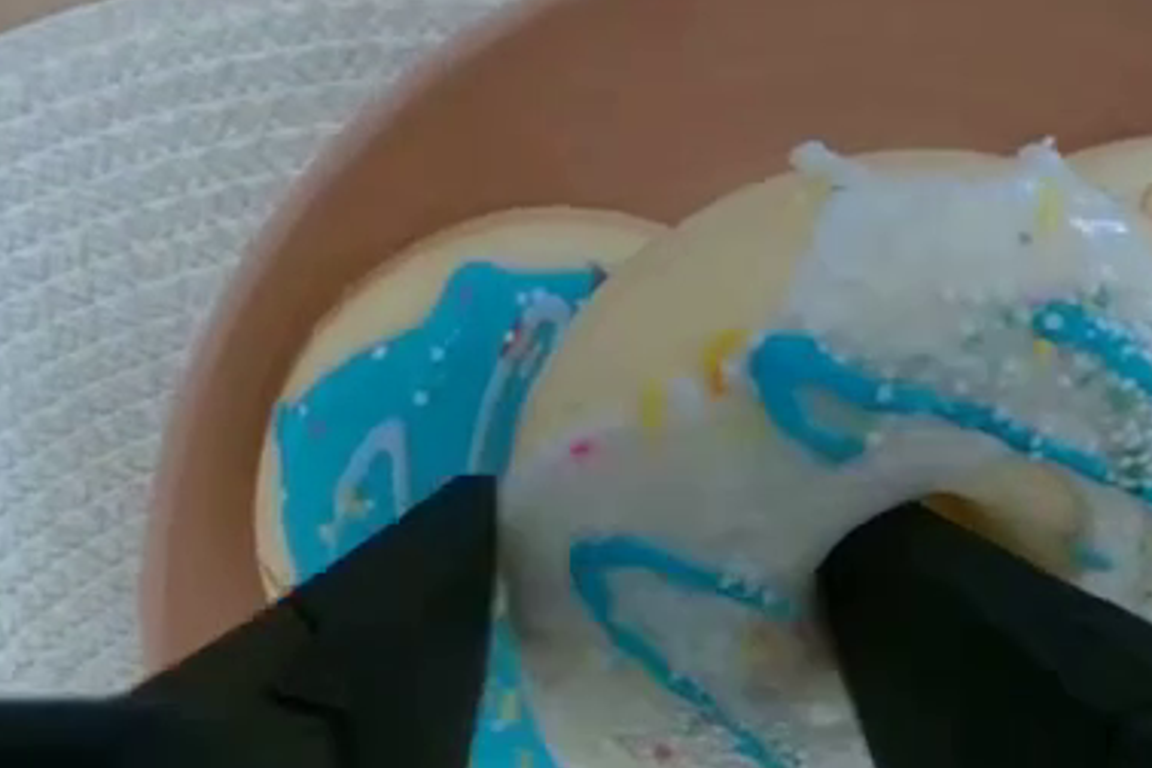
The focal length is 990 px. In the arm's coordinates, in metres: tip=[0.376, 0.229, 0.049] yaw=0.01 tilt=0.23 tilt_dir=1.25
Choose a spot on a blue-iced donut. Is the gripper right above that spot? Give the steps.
Blue-iced donut: pixel (394, 416)
Where the gripper would land: (668, 525)
Error right in the image ≈ -0.031 m
Error up in the image ≈ 0.011 m
Image right, in the arm's axes = (cos(yaw), sin(yaw)) = (cos(0.01), sin(0.01)) = (1.000, 0.010)
Image up, in the arm's axes = (-sin(yaw), cos(yaw)) = (-0.010, 1.000)
Move = error right × image right + error up × image up = -0.031 × (1.000, 0.010) + 0.011 × (-0.010, 1.000) = (-0.031, 0.011) m
Target = tip + move = (0.376, 0.229) + (-0.031, 0.011) = (0.345, 0.240) m
Length of the move = √((-0.031)² + 0.011²) = 0.033 m
Lined up (within 0.02 m)? 0.033 ≥ 0.02, so no
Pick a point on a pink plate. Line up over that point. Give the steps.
Pink plate: pixel (818, 53)
Where the gripper would land: (668, 525)
Error right in the image ≈ 0.025 m
Error up in the image ≈ 0.056 m
Image right, in the arm's axes = (cos(yaw), sin(yaw)) = (cos(0.01), sin(0.01)) = (1.000, 0.010)
Image up, in the arm's axes = (-sin(yaw), cos(yaw)) = (-0.010, 1.000)
Move = error right × image right + error up × image up = 0.025 × (1.000, 0.010) + 0.056 × (-0.010, 1.000) = (0.024, 0.056) m
Target = tip + move = (0.376, 0.229) + (0.024, 0.056) = (0.400, 0.285) m
Length of the move = √(0.024² + 0.056²) = 0.061 m
Lined up already (within 0.02 m)? 0.061 ≥ 0.02, so no
